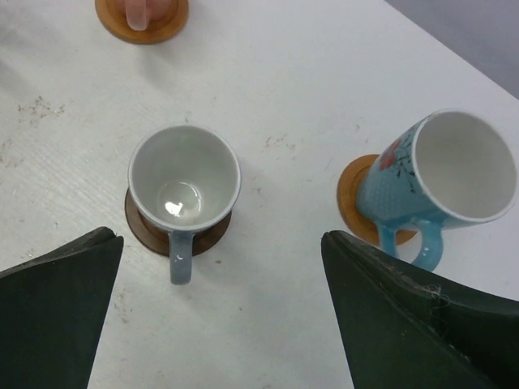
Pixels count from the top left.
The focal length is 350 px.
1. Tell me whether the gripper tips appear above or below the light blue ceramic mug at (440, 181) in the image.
below
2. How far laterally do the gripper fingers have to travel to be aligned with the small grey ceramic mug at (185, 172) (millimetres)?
30 mm to the left
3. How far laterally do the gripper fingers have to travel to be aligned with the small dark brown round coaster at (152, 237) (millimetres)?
58 mm to the left
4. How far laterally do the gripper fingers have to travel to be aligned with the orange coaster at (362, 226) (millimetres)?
127 mm to the right
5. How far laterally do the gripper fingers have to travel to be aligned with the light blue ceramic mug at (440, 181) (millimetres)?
180 mm to the right
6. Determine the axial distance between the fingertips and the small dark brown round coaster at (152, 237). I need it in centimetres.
7.6 cm
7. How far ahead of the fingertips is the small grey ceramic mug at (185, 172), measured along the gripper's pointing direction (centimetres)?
11.3 cm
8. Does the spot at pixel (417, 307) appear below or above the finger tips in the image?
below
